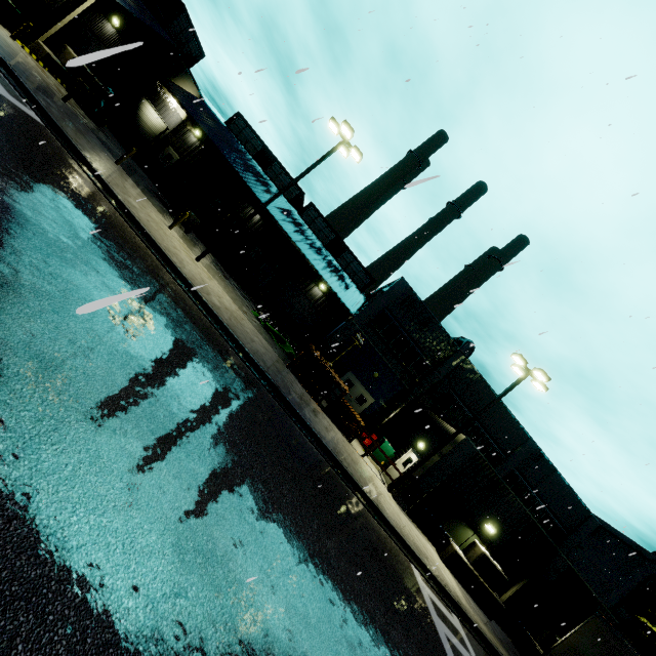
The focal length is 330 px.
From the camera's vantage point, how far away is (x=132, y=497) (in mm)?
3721

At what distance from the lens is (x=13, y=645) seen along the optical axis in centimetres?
214

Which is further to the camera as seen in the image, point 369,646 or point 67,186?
point 67,186

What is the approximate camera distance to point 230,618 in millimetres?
3699

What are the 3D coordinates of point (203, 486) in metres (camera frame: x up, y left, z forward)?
(-2.39, 1.88, 4.94)

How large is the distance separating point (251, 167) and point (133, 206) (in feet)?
63.1

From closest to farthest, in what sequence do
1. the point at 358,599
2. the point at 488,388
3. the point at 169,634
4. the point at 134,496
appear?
the point at 169,634 < the point at 134,496 < the point at 358,599 < the point at 488,388

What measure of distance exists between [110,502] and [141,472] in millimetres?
670

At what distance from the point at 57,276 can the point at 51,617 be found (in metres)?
5.05

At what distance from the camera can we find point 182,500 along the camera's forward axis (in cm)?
436

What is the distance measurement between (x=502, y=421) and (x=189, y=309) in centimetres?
2475

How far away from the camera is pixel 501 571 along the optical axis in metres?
16.2

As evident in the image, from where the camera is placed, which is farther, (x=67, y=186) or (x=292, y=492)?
(x=67, y=186)

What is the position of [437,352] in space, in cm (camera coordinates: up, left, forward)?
(-185, -840, 2523)

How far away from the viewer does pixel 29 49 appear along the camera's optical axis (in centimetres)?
1888

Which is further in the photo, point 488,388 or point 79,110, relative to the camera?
point 488,388

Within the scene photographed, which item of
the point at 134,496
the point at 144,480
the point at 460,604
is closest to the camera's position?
the point at 134,496

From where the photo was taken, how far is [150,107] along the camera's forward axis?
27.8 metres

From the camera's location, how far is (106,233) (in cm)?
902

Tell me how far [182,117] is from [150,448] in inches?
1407

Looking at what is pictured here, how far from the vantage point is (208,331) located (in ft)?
35.4

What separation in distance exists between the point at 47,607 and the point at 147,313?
241 inches

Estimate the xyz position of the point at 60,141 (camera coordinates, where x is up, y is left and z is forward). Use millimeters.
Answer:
(6438, 9241, 11352)
